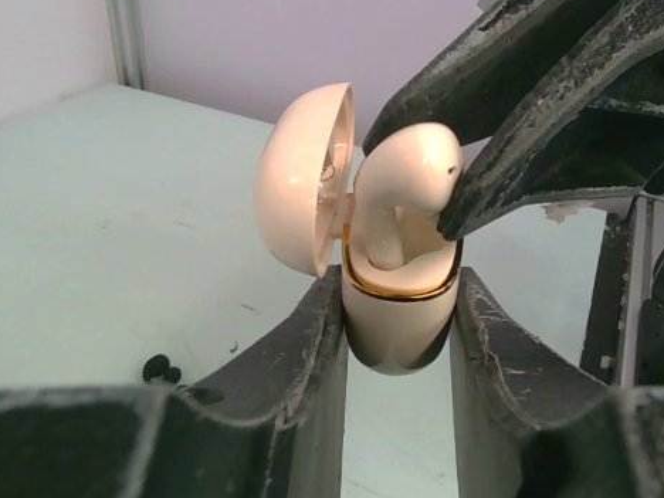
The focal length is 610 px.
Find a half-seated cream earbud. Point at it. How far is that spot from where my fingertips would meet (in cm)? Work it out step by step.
Where the fingertips would meet: pixel (405, 278), depth ~ 14.9 cm
Half-seated cream earbud: pixel (400, 260), depth ~ 10.5 cm
Forward = object depth - fingertip depth = 10.5 - 14.9 = -4.4 cm
Right of the fingertips ~ 0.0 cm
Down from the fingertips ~ -0.8 cm
Distance = sqrt(forward**2 + right**2 + down**2) = sqrt((-4.4)**2 + 0.0**2 + (-0.8)**2) = 4.5 cm
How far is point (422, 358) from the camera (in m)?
0.115
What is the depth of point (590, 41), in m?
0.104
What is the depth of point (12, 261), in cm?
52.1
